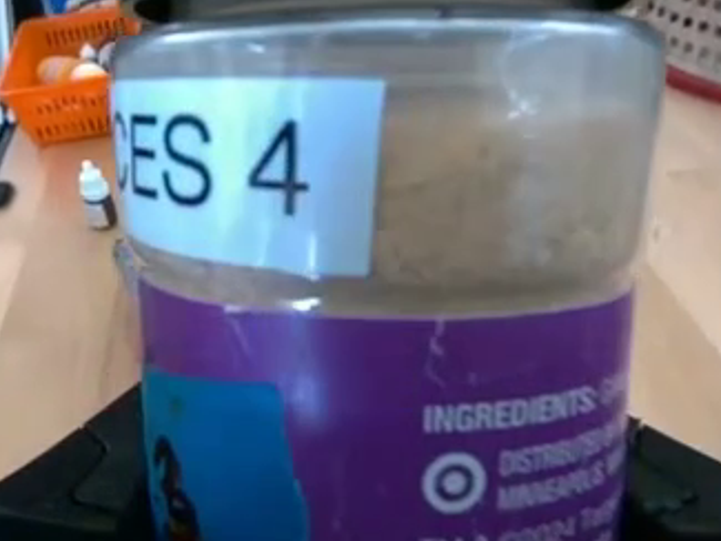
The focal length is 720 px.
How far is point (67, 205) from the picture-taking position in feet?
1.618

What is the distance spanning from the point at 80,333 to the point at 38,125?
0.227 m

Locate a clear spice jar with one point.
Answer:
[380, 220]

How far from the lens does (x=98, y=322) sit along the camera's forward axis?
40.4 centimetres

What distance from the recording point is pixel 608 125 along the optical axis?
0.054 metres

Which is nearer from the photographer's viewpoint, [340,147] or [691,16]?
[340,147]

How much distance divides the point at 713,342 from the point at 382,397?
1.231 feet

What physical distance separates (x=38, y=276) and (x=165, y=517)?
42.2cm

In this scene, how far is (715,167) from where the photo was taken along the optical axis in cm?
49.5

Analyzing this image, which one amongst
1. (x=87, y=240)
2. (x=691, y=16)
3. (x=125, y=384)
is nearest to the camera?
(x=125, y=384)

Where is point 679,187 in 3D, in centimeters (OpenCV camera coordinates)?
(19.8, -5.3, 48.0)

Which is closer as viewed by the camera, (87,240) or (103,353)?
(103,353)

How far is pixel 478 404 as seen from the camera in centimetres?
5.1

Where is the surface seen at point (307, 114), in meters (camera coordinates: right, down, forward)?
(-0.004, -0.010, 0.047)

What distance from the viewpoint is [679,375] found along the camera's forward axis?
368 mm

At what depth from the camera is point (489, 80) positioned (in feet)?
0.157

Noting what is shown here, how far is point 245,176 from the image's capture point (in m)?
0.049

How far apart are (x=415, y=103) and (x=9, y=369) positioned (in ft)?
1.286
